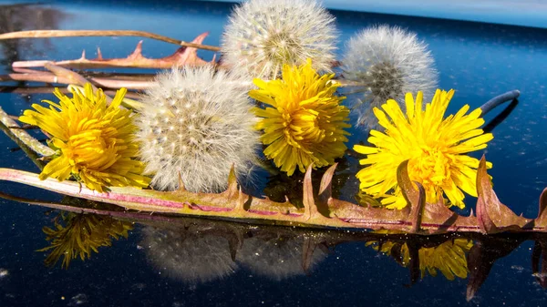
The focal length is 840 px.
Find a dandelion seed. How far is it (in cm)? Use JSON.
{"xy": [198, 129], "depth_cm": 24.6}
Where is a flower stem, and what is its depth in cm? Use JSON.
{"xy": [499, 101], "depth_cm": 31.4}
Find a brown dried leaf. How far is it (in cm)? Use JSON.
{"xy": [129, 61], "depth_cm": 34.8}
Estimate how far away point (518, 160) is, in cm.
28.1
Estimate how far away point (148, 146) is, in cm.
24.6
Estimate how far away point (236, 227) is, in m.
0.233
